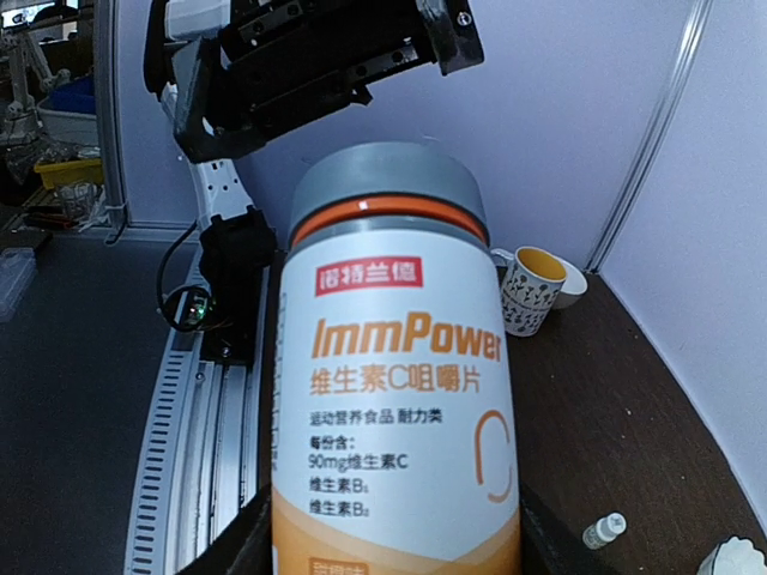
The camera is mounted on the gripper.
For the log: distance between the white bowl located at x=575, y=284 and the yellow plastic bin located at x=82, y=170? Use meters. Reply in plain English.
From the white bowl located at x=575, y=284 to the yellow plastic bin located at x=82, y=170 it is 0.996 metres.

